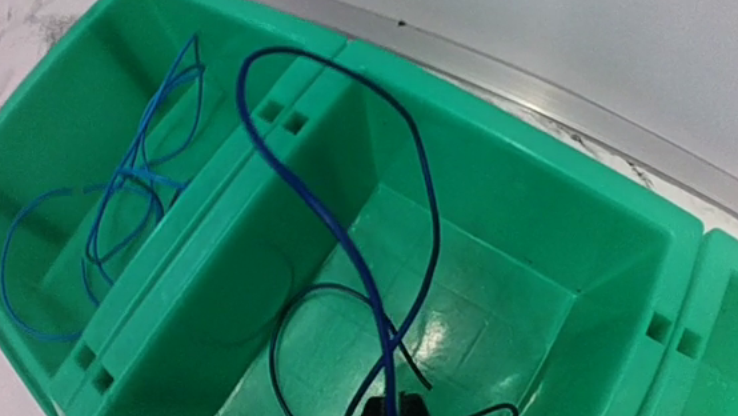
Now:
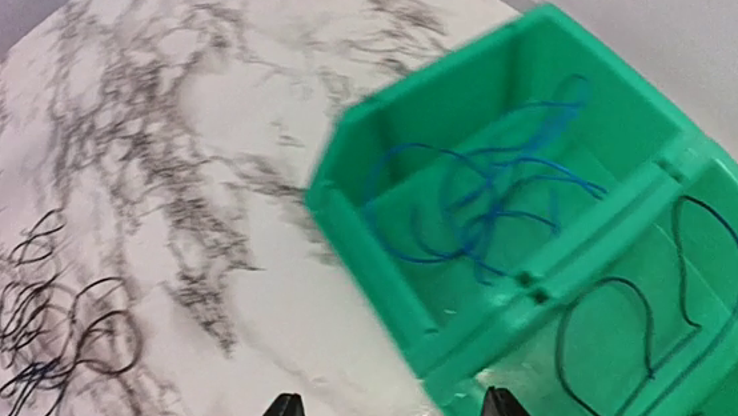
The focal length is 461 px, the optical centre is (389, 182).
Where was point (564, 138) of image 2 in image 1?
[236, 113]
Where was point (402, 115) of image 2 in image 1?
[4, 171]
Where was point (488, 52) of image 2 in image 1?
[72, 56]
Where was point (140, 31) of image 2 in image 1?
out of view
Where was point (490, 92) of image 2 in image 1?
[117, 97]
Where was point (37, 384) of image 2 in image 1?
out of view
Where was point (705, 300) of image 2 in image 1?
[481, 261]
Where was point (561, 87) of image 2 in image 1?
[197, 55]
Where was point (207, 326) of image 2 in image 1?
out of view
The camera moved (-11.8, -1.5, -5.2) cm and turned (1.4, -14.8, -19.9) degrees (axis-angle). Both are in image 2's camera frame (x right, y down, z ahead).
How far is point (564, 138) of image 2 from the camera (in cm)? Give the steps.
Same point in image 1: (236, 113)
Lens distortion: too large to triangulate
Depth ≈ 28.7 cm
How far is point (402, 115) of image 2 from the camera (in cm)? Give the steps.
Same point in image 1: (4, 171)
Lens distortion: too large to triangulate
Depth ≈ 23.8 cm
